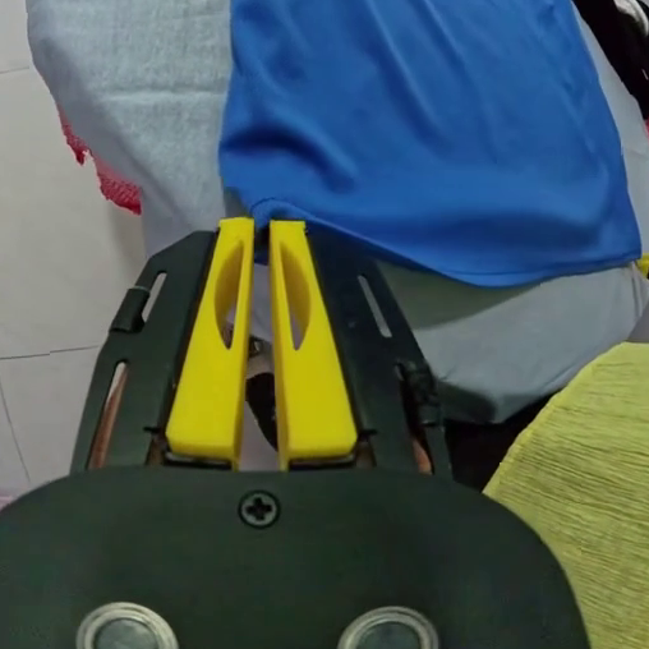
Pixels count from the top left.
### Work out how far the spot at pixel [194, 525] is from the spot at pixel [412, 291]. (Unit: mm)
about 241 mm

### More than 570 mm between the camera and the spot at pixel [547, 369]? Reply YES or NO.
NO

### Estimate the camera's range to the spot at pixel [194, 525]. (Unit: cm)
about 5.1 cm

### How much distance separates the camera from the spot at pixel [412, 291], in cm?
about 26.9 cm

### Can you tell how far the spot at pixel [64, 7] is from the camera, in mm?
about 131 mm

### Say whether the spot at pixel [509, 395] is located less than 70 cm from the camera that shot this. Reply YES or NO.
YES

